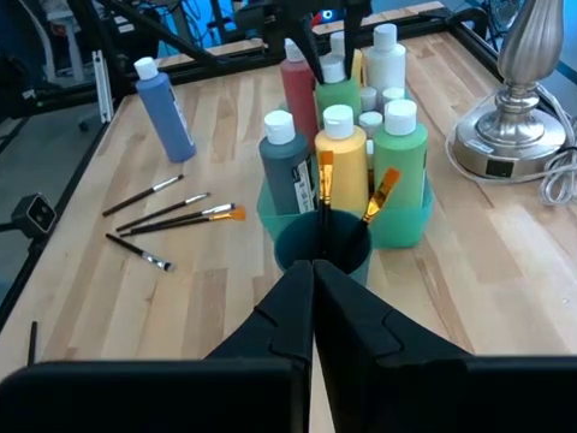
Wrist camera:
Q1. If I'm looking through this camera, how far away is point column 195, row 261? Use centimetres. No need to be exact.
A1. 48 cm

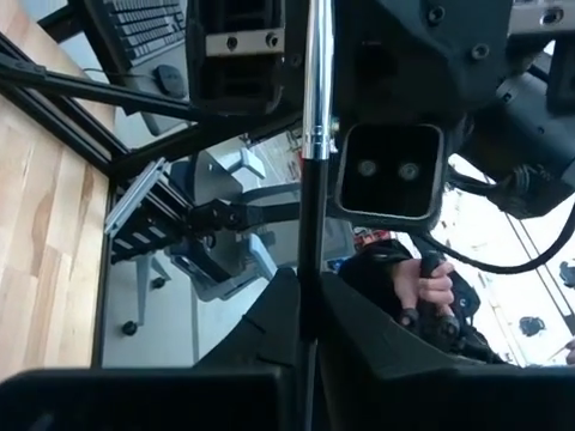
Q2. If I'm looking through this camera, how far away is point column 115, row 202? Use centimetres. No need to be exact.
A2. 65 cm

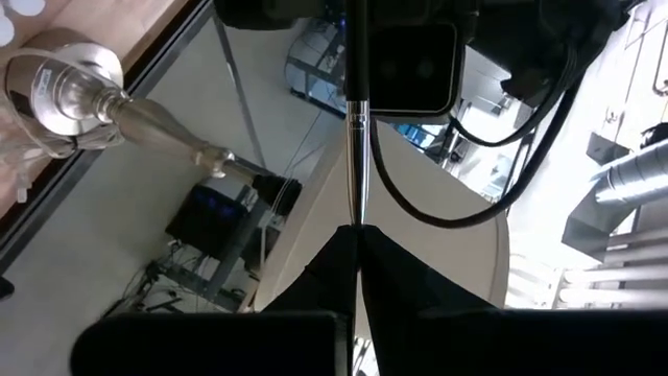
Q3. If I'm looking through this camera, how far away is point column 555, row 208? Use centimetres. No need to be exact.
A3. 273 cm

